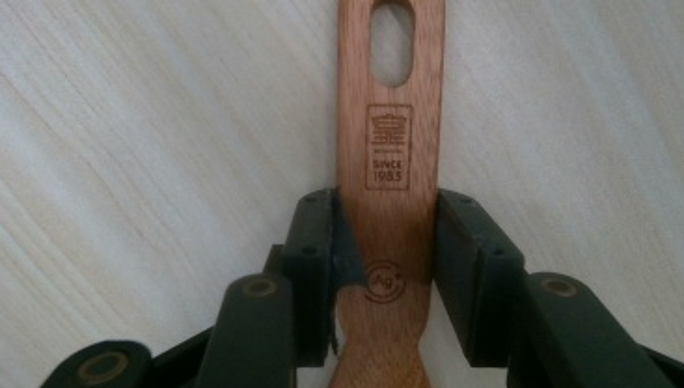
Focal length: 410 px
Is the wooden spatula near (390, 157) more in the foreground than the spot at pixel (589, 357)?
No
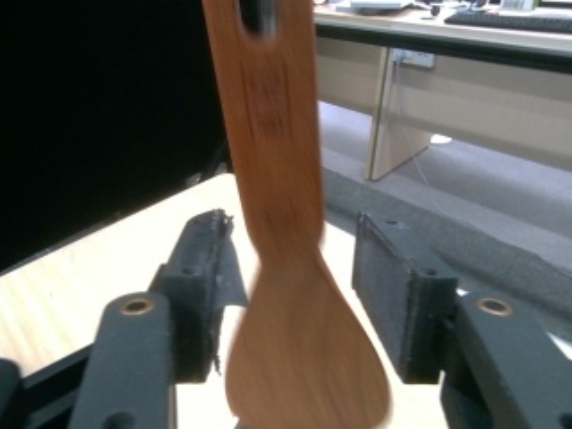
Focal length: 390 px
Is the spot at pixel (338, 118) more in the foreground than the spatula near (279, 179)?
No
